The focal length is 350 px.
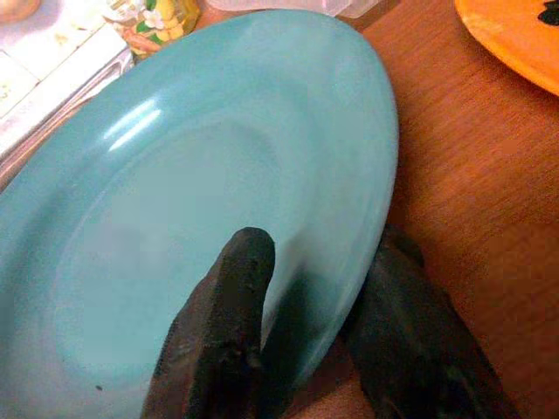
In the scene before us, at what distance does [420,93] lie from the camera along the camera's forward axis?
13.8 cm

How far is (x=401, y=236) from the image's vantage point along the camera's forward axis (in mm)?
82

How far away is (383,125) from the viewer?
10.1cm

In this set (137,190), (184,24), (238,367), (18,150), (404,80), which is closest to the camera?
(238,367)

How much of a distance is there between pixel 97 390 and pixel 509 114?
6.70 inches

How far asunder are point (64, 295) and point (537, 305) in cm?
18.8

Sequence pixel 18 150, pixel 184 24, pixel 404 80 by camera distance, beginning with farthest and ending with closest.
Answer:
pixel 18 150, pixel 184 24, pixel 404 80

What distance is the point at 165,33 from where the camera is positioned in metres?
0.331

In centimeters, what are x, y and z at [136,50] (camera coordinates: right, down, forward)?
(-14.3, -15.7, 35.4)

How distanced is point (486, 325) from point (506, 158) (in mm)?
51

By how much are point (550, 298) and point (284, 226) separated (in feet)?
0.247

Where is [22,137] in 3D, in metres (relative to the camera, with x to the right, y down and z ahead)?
(-0.337, -0.090, 0.461)

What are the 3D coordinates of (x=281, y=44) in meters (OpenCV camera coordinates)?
(0.001, -0.073, 0.157)

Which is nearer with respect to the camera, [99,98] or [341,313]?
[341,313]

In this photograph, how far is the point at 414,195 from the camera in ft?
0.381

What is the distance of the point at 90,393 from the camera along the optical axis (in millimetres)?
126

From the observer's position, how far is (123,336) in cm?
13.7

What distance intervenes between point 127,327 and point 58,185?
121 mm

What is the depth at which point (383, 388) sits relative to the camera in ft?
0.211

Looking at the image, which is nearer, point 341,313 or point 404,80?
point 341,313

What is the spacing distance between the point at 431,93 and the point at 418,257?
83 millimetres

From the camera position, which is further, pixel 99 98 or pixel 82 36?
pixel 82 36

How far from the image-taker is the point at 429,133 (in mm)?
126
